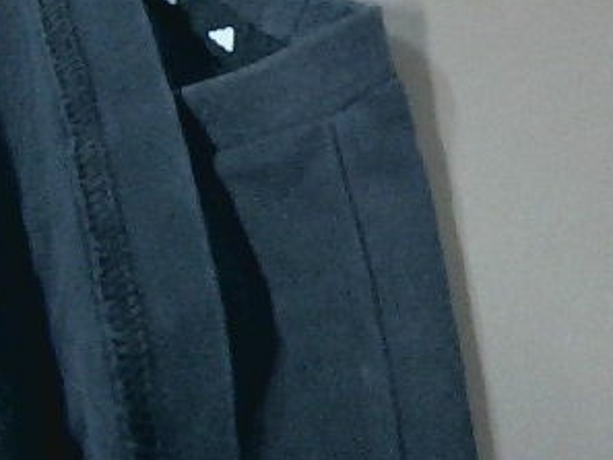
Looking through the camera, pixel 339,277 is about 0.176 m away.
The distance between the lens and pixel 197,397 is 0.174 m.
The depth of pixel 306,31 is 0.192 m.
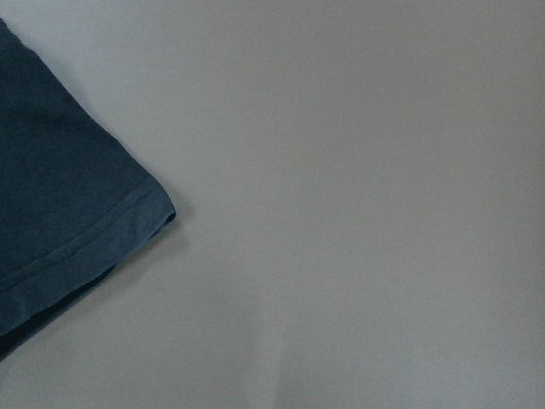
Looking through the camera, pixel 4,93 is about 0.239 m away.
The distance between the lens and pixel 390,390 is 0.227 m.
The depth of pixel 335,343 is 0.230 m.
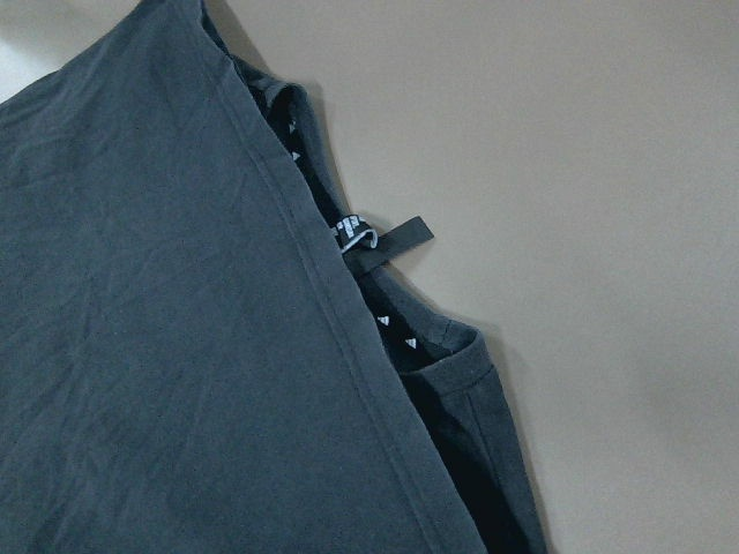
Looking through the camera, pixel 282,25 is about 0.358 m away.
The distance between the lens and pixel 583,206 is 0.251 m.
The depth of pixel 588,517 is 0.217 m.
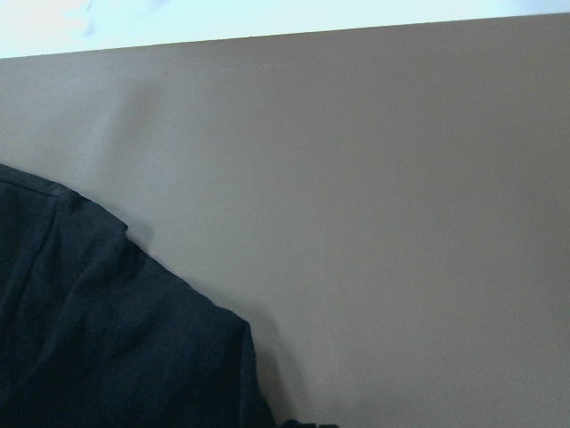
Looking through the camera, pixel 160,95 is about 0.297 m away.
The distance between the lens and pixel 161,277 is 0.224 m.
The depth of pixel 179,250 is 0.237 m.
